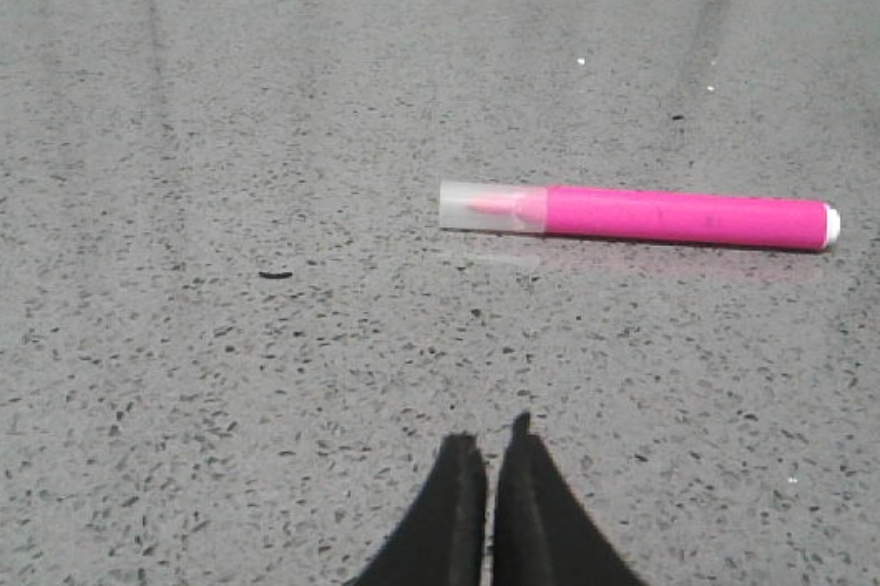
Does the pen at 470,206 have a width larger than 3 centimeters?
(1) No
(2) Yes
(1) No
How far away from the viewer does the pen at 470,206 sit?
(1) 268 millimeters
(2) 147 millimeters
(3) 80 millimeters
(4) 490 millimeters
(1) 268 millimeters
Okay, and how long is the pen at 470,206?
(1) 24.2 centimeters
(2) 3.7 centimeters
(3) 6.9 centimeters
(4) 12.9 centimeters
(4) 12.9 centimeters
